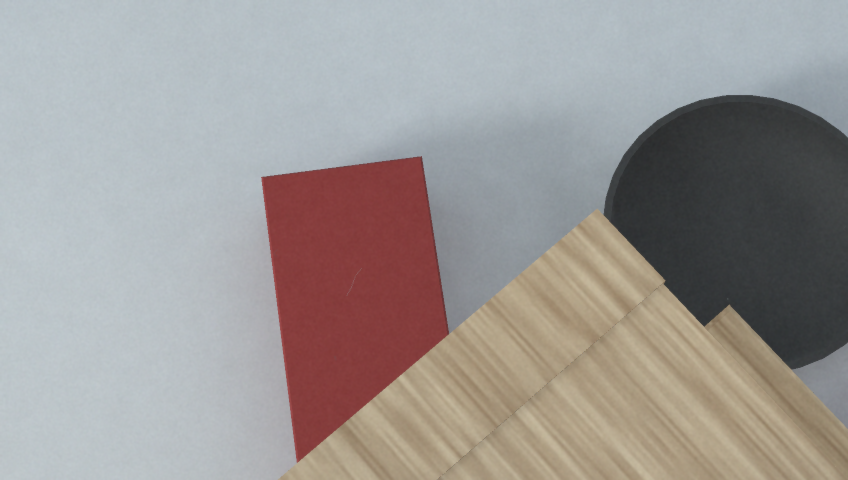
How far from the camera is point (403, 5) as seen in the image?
2.460ft

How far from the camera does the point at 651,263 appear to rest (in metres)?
0.711

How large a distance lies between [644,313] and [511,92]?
45.7 cm

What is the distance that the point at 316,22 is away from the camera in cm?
74.7

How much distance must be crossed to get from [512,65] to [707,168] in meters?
0.091

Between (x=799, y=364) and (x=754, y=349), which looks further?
(x=799, y=364)

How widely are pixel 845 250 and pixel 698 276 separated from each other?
59 millimetres

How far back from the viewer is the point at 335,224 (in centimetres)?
67.8

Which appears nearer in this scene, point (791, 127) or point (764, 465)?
point (764, 465)

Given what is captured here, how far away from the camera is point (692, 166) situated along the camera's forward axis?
0.723 m

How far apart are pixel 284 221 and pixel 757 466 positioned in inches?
16.27

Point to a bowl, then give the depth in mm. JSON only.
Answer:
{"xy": [744, 217], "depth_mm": 720}

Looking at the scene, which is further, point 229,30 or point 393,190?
point 229,30

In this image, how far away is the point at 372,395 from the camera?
658mm

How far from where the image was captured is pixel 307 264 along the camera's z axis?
0.673 meters

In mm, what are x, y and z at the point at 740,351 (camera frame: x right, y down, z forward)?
(54, 19, 305)

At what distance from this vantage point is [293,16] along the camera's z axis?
74.7cm

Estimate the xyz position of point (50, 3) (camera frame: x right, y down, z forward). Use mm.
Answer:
(-156, -99, 747)
